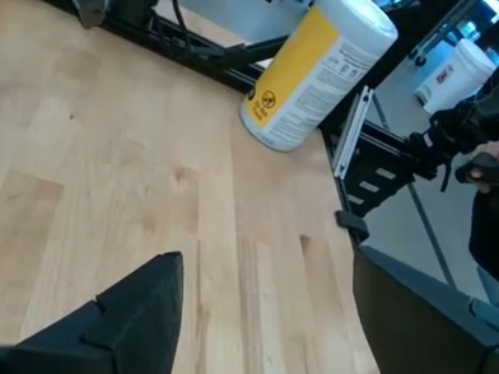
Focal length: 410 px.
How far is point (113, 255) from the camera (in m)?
0.365
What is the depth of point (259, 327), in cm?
39.7
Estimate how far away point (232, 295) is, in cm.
40.4
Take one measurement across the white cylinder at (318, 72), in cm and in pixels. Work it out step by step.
Real size ≈ 10.3 cm
Edges: (282, 45), (346, 93)
Apparent size = sqrt((346 - 282)^2 + (93 - 45)^2) = 80 px
